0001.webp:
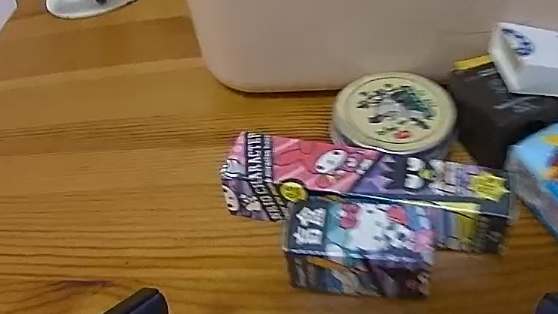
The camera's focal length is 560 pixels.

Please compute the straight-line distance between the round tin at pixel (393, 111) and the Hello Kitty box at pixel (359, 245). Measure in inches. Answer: ~2.9in
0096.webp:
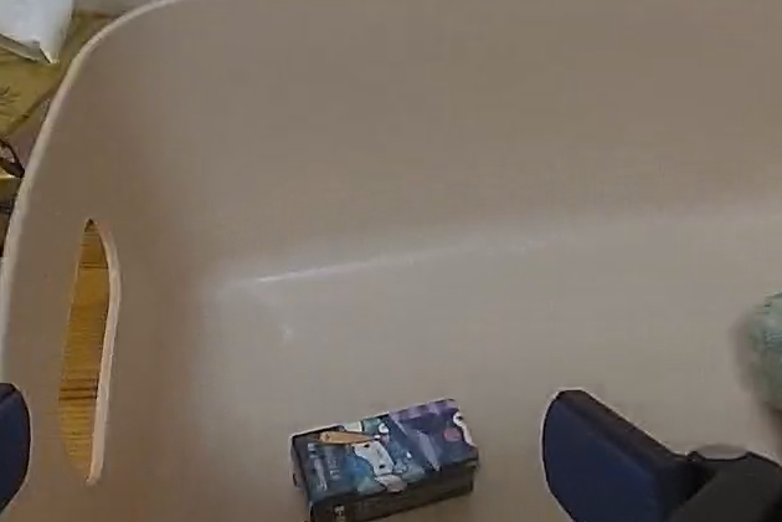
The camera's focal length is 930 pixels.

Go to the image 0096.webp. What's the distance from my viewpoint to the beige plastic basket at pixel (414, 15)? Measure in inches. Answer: ~11.4in
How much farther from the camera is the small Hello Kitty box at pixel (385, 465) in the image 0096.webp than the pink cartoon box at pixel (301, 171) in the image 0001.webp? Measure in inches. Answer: 1.9in
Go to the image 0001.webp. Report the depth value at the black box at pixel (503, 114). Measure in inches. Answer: ~8.7in
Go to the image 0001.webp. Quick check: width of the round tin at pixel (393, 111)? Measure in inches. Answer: ~2.1in
